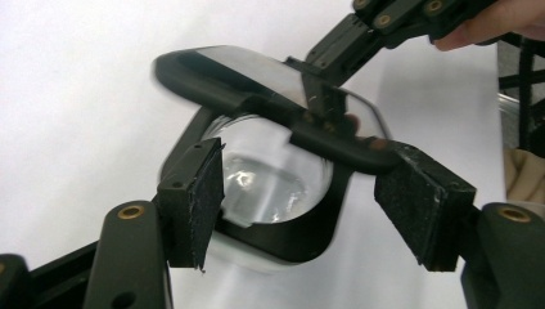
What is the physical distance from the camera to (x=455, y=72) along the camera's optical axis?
279mm

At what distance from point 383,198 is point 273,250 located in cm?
4.4

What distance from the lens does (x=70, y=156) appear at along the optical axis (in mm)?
191

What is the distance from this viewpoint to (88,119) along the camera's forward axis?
8.08 inches

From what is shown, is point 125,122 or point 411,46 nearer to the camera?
point 125,122

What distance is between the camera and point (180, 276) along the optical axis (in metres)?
0.168

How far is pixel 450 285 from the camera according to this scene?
0.188 metres

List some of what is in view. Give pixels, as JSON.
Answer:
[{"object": "glass jar", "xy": [276, 187]}]

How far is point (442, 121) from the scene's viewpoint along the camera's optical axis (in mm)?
250

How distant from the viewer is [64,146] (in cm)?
19.4

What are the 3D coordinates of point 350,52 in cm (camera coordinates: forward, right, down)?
(15.1, 4.2, -5.5)

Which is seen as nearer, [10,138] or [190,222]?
[190,222]

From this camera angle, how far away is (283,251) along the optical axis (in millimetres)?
101

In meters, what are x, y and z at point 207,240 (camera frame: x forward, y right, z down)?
(0.083, -0.019, 0.025)

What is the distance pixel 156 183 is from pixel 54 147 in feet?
0.250

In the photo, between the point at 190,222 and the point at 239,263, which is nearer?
the point at 190,222

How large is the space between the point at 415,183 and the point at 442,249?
0.061ft

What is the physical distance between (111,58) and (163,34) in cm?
5.0
